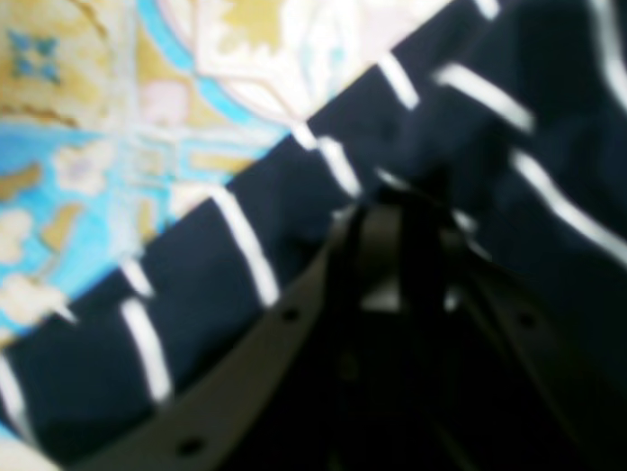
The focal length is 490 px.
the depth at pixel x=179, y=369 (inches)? 5.8
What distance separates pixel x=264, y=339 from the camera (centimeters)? 8.2
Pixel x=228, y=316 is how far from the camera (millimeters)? 143
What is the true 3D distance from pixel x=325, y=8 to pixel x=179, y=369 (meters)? 0.105
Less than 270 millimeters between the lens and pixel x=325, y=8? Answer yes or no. yes
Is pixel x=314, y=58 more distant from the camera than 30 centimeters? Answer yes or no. no
